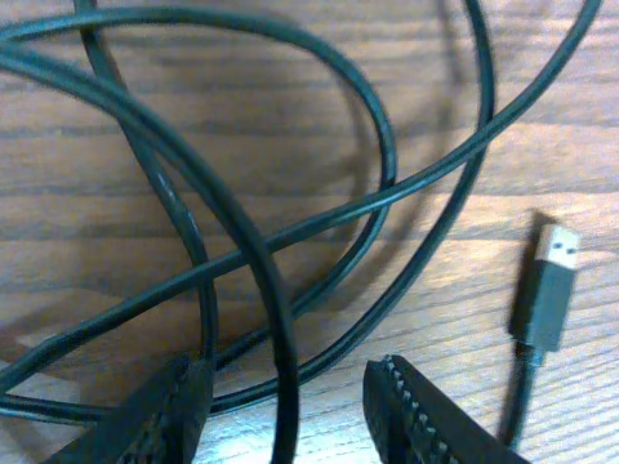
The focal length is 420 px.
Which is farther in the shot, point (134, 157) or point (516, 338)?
point (516, 338)

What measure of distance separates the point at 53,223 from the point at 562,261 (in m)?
0.155

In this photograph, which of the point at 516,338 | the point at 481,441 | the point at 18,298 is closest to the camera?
the point at 481,441

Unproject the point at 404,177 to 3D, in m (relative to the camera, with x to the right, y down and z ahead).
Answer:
(0.030, -0.018, 0.136)

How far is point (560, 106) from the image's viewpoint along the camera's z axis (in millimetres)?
155

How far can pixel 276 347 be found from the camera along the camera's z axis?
4.38 inches

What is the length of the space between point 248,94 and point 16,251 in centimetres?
7.7

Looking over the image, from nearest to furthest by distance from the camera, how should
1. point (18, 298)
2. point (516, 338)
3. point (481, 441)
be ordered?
point (481, 441), point (18, 298), point (516, 338)

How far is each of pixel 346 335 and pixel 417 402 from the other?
0.052 meters

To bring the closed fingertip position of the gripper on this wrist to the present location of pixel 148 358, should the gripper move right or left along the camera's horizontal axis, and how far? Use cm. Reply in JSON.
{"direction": "left", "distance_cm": 3.8}

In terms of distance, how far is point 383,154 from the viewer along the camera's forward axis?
13.1cm

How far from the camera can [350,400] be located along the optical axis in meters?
0.125

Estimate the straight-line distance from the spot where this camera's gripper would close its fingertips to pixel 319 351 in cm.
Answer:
3.0

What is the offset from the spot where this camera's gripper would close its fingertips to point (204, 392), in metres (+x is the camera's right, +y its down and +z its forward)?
(-0.020, 0.005, 0.006)

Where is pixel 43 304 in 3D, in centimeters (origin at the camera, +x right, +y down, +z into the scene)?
(-7.0, 1.9, 10.6)

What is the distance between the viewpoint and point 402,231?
13.4 centimetres

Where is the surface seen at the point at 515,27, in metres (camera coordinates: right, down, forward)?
(0.074, -0.073, 0.153)

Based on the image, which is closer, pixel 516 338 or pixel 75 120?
pixel 75 120

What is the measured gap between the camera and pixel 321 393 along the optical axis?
0.403 feet

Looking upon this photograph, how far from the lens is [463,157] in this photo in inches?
4.91

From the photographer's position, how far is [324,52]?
0.131 metres

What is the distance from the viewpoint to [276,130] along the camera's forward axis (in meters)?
0.127

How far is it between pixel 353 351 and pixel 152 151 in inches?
3.24

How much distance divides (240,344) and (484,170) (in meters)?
0.098

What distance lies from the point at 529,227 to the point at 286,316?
91 mm

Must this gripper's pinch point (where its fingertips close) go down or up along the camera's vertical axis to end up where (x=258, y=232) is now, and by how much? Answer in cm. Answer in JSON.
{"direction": "up", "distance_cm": 3.4}

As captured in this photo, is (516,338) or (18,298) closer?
(18,298)
